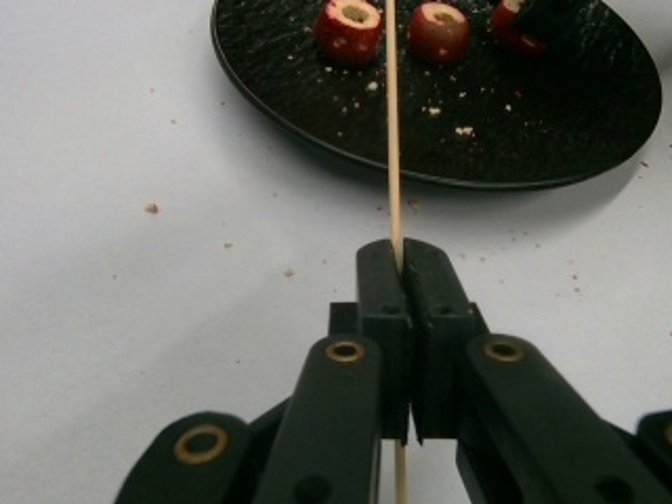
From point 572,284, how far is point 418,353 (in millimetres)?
108

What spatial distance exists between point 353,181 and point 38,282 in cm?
11.4

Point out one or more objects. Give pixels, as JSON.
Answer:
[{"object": "wooden skewer", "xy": [393, 137]}]

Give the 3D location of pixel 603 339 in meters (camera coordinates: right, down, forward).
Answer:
(0.090, 0.029, 0.150)

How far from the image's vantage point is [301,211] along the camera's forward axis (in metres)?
0.171

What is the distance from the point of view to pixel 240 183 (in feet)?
0.581

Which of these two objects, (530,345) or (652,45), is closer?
(530,345)

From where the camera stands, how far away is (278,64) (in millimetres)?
197

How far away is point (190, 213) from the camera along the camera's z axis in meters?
0.167

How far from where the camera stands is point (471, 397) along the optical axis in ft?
0.223

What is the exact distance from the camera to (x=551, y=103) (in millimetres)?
205

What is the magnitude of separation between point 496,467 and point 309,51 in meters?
0.195

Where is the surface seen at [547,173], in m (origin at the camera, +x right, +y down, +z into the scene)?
(0.077, -0.029, 0.163)

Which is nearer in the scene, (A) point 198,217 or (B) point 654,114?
(A) point 198,217

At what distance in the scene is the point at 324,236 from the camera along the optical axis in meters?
0.166

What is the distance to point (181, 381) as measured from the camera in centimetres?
13.3

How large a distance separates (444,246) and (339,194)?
45 millimetres

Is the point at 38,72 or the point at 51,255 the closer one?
the point at 51,255
